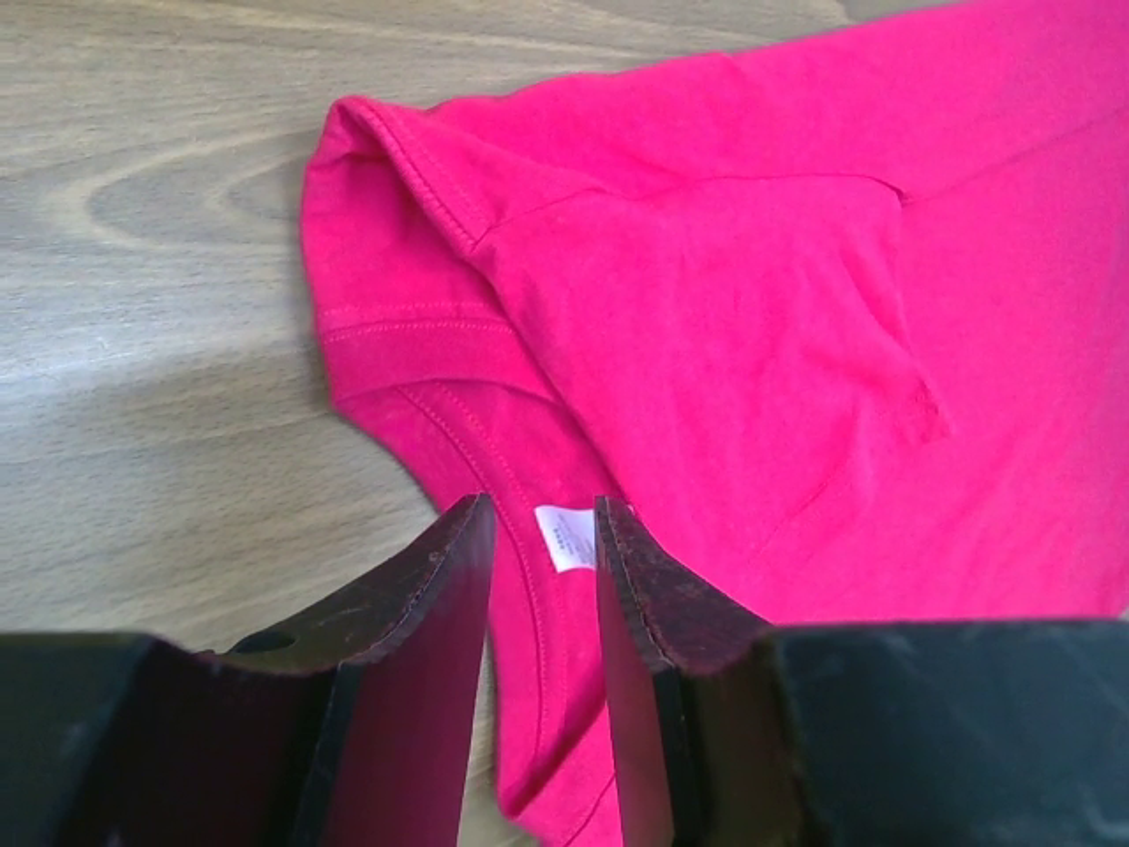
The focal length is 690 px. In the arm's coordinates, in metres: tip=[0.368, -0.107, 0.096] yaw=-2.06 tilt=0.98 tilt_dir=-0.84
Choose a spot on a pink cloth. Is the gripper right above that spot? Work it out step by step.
Pink cloth: pixel (789, 299)
Spot straight below the gripper: (436, 486)
Gap right in the image ≈ 0.144 m
Gap up in the image ≈ 0.071 m
Image right, in the arm's axes = (cos(yaw), sin(yaw)) = (cos(-2.06), sin(-2.06)) = (-0.470, -0.883)
Image up, in the arm's axes = (-sin(yaw), cos(yaw)) = (0.883, -0.470)
Move = gap right × image right + gap up × image up = 0.144 × (-0.470, -0.883) + 0.071 × (0.883, -0.470) = (-0.005, -0.161) m
Goal = tip + move = (0.368, -0.107) + (-0.005, -0.161) = (0.363, -0.268) m
Distance to move = √((-0.005)² + (-0.161)²) = 0.161 m
Lined up (within 0.02 m)? 0.161 ≥ 0.02, so no
